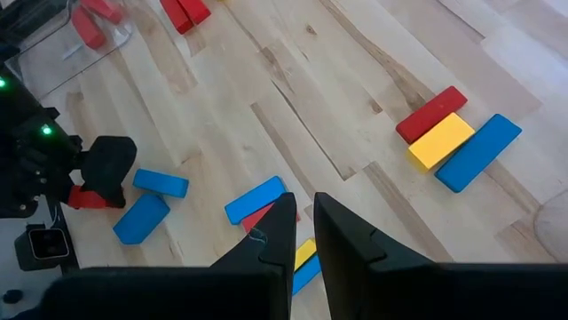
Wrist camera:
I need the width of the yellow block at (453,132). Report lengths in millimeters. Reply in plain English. From the image, the width of the yellow block at (453,132) is estimated at 30 mm.
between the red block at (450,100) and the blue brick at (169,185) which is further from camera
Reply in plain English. Out of the red block at (450,100) and the blue brick at (169,185), the one further from the camera is the blue brick.
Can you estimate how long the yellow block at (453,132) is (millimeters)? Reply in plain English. Measured along its longest side, the yellow block at (453,132) is about 65 mm.
